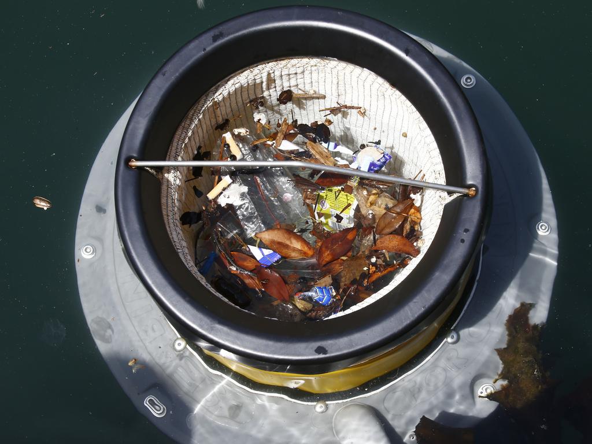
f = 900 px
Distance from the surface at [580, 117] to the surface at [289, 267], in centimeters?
50.1 cm
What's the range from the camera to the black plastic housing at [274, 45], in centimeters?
121.8 cm
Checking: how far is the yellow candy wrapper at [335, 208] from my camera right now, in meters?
1.400 m
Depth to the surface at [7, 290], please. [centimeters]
137.7 cm
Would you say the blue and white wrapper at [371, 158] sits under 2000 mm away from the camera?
yes
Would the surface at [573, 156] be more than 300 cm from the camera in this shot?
no
